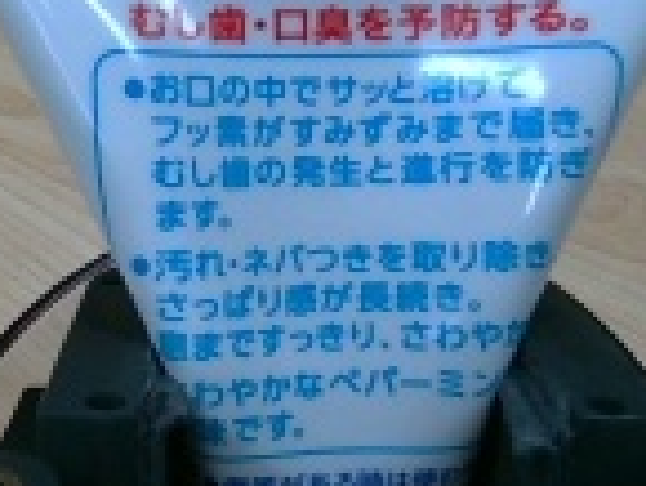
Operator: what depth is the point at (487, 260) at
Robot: ~7.9 centimeters
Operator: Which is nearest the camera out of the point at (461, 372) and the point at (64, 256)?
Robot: The point at (461, 372)
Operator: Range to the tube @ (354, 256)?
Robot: ~7.8 centimeters
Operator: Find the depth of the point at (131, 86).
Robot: ~7.3 centimeters
